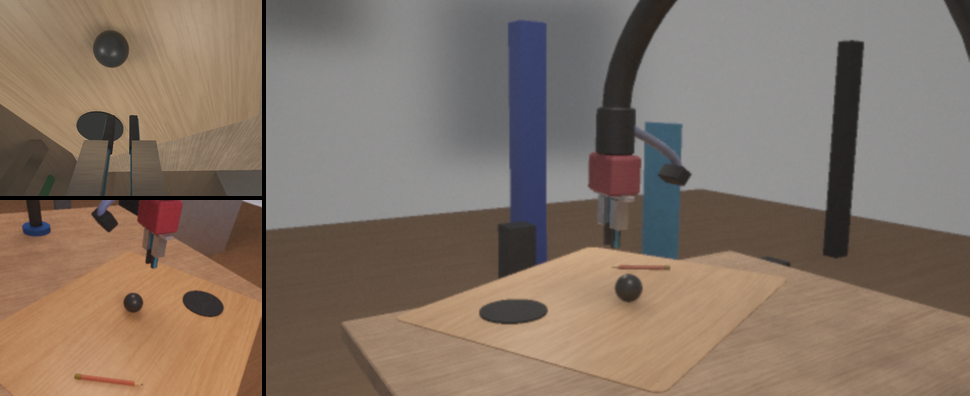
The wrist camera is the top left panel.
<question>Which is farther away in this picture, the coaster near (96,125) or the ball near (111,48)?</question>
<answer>coaster</answer>
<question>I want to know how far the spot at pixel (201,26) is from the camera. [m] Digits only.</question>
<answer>0.163</answer>
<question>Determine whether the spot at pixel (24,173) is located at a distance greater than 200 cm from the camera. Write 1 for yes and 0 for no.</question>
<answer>0</answer>
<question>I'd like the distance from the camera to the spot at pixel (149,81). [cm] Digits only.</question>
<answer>21.1</answer>
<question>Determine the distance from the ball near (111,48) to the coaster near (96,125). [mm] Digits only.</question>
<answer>178</answer>
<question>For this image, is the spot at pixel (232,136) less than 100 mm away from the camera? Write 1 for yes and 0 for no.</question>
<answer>0</answer>
